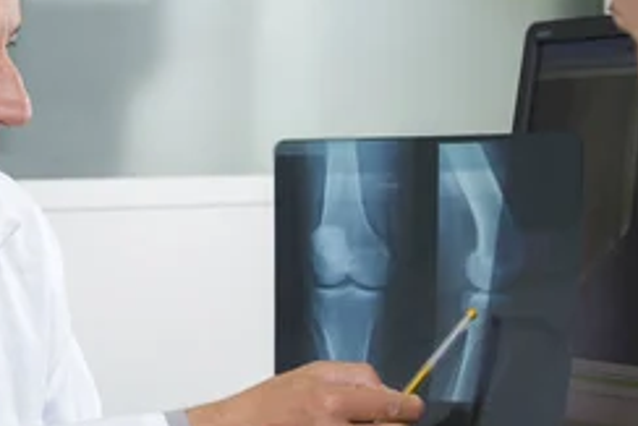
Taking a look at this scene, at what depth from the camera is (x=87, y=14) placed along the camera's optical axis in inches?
109

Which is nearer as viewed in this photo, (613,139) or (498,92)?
(613,139)

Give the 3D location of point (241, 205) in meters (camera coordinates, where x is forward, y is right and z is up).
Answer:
(2.88, -0.12, 0.01)

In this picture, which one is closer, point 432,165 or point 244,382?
point 432,165

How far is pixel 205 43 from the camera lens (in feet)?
9.44

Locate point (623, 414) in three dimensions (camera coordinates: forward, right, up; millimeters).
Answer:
(1375, 232, -153)

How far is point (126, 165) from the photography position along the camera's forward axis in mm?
2803

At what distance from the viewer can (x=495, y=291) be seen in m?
1.23

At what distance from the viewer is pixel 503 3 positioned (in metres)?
3.19

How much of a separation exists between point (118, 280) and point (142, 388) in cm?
18

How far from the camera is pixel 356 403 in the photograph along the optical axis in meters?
1.24

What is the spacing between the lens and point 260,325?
2949 millimetres

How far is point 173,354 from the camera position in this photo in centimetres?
285

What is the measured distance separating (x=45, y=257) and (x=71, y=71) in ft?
3.34

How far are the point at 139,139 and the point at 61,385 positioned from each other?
112 cm

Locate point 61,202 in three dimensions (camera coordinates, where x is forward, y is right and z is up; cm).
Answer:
(271, -39, 2)

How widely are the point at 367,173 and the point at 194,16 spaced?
1.61 m

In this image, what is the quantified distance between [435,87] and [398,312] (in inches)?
73.7

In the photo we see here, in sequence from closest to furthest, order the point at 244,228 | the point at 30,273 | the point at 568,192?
the point at 568,192 → the point at 30,273 → the point at 244,228

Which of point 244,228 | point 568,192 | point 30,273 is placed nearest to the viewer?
point 568,192

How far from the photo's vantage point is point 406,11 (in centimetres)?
308

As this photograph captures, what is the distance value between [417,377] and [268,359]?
66.9 inches

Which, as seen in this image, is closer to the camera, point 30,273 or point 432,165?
point 432,165
